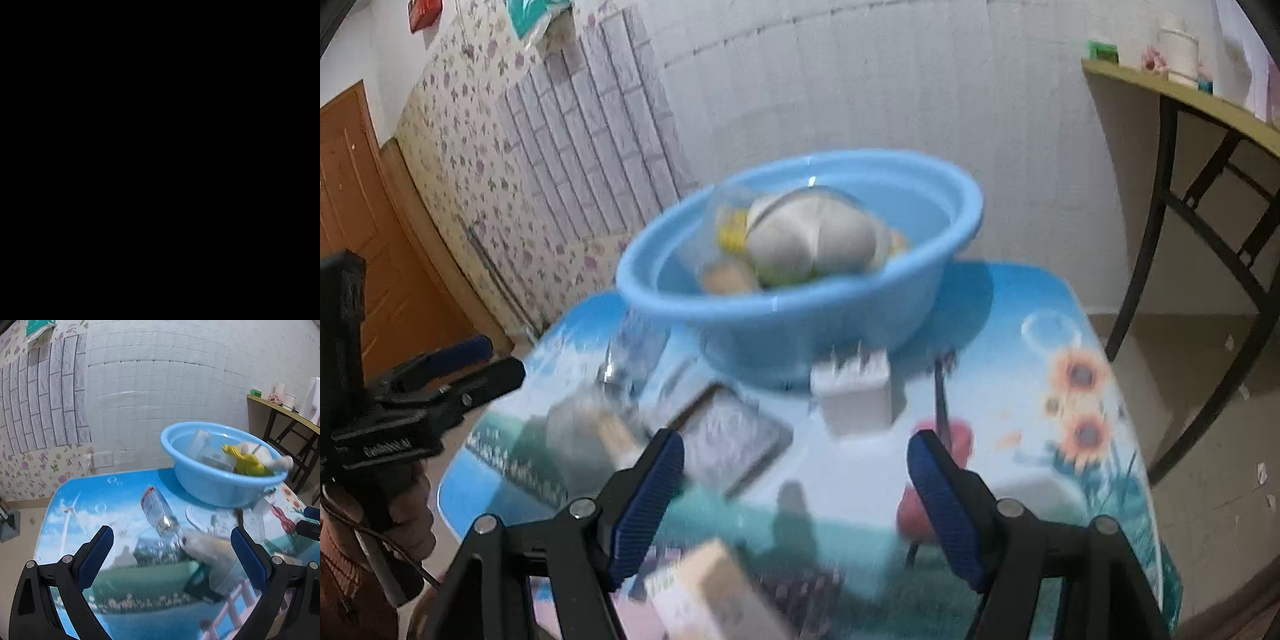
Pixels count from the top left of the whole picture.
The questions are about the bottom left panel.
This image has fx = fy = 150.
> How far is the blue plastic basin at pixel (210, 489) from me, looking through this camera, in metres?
0.219 m, roughly.
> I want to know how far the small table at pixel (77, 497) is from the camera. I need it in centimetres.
It's 26.8 cm away.
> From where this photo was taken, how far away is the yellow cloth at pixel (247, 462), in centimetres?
Roughly 20.3 cm.
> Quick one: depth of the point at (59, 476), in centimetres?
Close to 80.2 cm.
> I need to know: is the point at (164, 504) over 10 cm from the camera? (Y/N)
Y
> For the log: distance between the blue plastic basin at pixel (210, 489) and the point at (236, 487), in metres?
Somewhere around 0.042 m.
